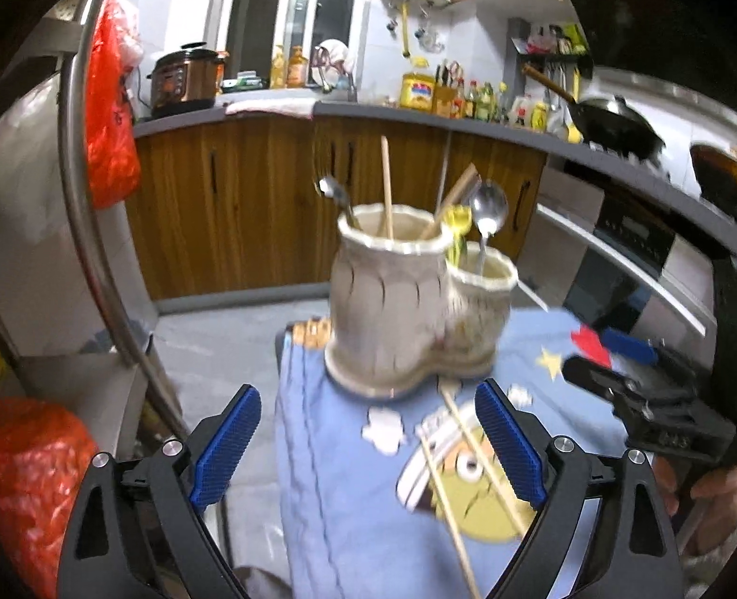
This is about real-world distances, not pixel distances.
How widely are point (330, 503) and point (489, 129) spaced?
3.091 feet

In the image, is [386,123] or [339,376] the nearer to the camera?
[339,376]

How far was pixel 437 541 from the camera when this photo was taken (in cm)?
15.1

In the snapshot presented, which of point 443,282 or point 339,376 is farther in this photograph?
point 339,376

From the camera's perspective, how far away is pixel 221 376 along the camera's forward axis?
2.812 ft

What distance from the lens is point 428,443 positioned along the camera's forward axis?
22.5 cm

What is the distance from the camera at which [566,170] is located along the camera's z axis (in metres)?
0.599

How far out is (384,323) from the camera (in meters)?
0.202

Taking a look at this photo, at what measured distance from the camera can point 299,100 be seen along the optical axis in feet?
2.441

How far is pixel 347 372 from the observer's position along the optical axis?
257 mm

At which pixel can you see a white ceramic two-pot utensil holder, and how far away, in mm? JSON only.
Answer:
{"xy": [393, 317], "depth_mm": 199}

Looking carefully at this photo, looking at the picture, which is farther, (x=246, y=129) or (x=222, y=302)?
(x=222, y=302)

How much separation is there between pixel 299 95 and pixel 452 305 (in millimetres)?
1435

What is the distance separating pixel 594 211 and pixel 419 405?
576mm

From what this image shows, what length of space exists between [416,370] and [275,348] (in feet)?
2.710

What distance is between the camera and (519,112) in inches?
40.13

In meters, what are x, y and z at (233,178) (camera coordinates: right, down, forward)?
(-0.445, -0.404, 0.837)

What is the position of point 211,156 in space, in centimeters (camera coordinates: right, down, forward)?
(-50.6, -46.5, 76.8)

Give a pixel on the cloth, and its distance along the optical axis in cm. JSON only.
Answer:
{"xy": [350, 516], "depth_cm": 16.6}
